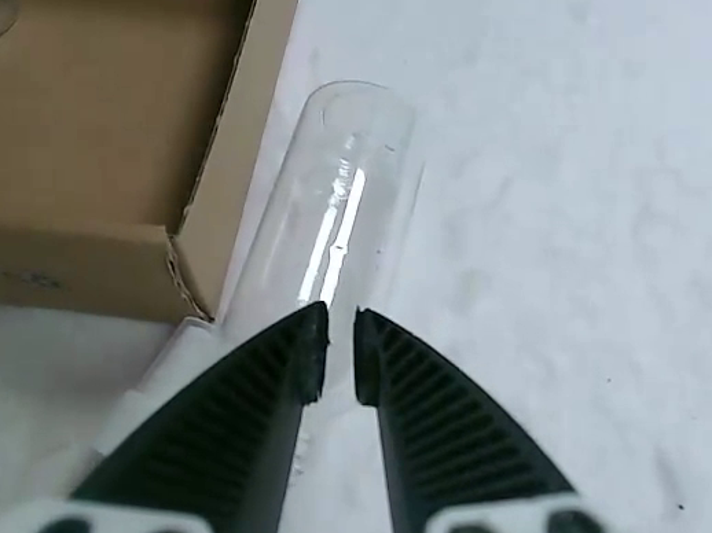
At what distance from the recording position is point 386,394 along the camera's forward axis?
0.112m

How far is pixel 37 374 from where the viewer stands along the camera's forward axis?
18.1cm

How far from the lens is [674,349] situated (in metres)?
0.181

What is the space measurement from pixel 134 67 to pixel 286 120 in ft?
0.203

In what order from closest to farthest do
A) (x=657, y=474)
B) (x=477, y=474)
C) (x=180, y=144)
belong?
(x=477, y=474) → (x=657, y=474) → (x=180, y=144)

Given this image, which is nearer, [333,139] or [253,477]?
[253,477]

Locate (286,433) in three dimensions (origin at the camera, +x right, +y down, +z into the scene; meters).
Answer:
(-0.012, 0.029, 0.110)

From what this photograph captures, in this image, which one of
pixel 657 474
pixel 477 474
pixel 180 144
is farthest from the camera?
pixel 180 144

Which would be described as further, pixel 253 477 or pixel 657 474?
pixel 657 474

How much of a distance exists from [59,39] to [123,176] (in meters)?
0.072

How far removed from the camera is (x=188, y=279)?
0.523 feet

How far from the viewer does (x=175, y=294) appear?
16.6 cm

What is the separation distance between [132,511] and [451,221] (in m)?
0.144

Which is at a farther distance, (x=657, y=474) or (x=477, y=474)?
(x=657, y=474)

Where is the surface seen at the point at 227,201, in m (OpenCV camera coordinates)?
(-0.038, -0.019, 0.183)

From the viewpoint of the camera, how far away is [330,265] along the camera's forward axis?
0.192 metres

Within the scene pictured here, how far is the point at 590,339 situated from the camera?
0.599 feet

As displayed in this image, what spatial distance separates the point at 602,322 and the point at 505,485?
0.374ft

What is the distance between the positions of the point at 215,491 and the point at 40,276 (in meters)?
0.107

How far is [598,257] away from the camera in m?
0.195

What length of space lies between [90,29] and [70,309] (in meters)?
0.118

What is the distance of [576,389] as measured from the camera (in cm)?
17.6

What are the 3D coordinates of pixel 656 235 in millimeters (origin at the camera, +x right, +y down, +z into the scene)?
(97, -10, 198)
